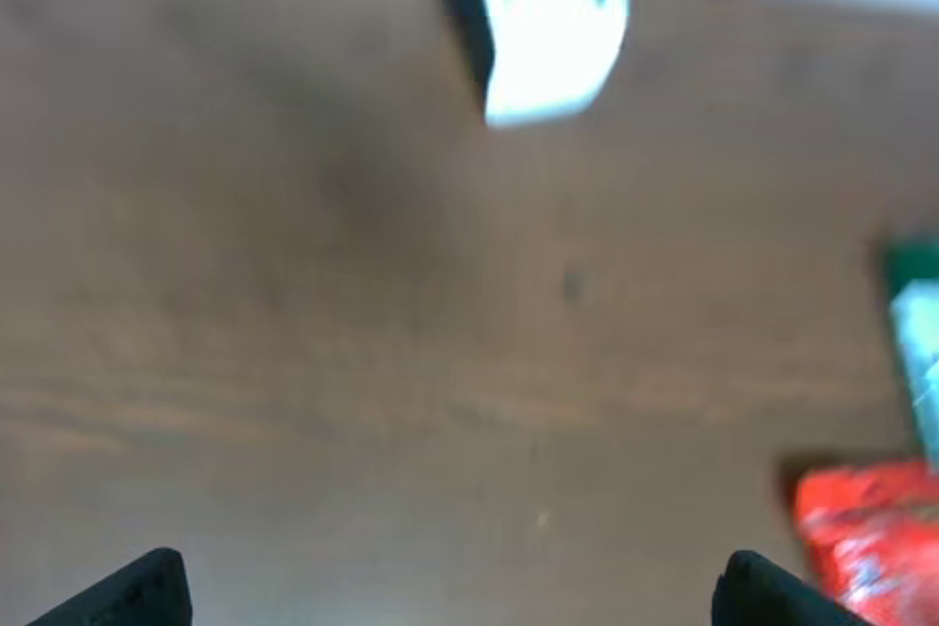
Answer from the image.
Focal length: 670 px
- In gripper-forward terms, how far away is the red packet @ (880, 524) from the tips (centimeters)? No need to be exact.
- 24 centimeters.
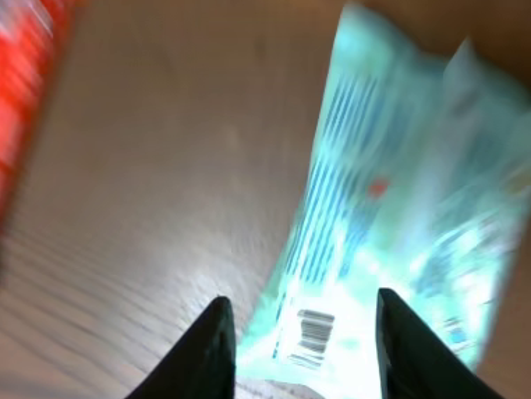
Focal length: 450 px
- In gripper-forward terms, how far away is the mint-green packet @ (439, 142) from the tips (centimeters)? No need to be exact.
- 8 centimeters.
